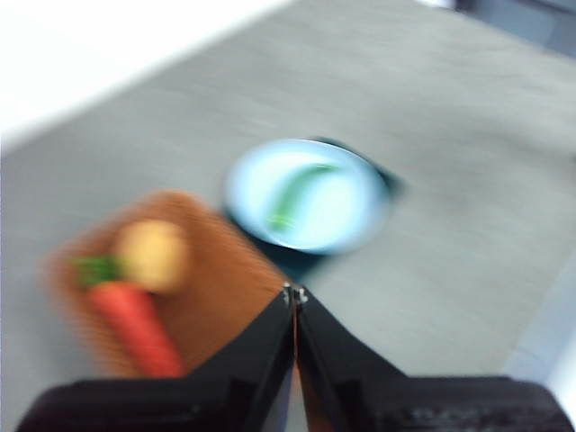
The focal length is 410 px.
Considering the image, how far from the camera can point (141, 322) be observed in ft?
1.485

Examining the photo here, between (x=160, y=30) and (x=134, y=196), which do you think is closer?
(x=134, y=196)

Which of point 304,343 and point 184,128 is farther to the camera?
point 184,128

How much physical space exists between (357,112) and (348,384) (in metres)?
0.707

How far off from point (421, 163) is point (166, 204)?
1.296 feet

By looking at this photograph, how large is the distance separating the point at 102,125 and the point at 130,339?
16.82 inches

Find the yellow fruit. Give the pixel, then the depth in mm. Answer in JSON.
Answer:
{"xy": [152, 256], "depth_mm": 473}

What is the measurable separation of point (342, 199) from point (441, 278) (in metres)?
0.177

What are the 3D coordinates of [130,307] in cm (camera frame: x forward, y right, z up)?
(46.0, -18.5, -10.2)

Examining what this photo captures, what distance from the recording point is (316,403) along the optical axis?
0.093 metres

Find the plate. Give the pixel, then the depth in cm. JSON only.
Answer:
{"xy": [351, 220], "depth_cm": 58.0}

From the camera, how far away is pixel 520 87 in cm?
77.0

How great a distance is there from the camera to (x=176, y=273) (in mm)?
487

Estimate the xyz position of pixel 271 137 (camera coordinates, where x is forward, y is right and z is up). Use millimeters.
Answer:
(696, -40, 135)

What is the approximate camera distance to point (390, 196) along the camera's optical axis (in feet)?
2.001

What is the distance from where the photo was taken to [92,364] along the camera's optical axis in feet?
1.536

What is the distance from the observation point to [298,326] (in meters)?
0.110

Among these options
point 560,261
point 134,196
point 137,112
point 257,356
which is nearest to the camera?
point 257,356

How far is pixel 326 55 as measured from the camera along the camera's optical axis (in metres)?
0.836

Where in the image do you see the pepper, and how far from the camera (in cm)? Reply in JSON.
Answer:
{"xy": [287, 195], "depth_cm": 61.1}
